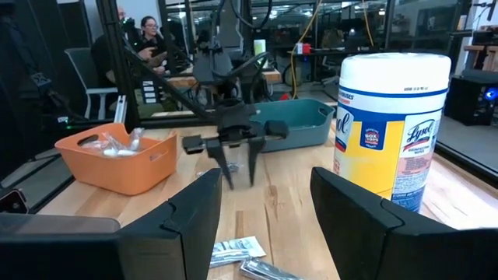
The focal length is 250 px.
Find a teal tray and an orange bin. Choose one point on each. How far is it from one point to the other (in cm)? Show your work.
Teal tray: pixel (306, 115), depth ≈ 70.6 cm
Orange bin: pixel (127, 175), depth ≈ 41.2 cm
Gap in the image plane ≈ 38.3 cm
Depth gap = 70.6 - 41.2 = 29.4 cm
Straight-line distance = √(gap in the image plane² + depth gap²) = √(38.3² + 29.4²) = 48.3 cm
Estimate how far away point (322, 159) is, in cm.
51.5
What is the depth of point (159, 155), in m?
0.45
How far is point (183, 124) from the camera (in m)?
0.78
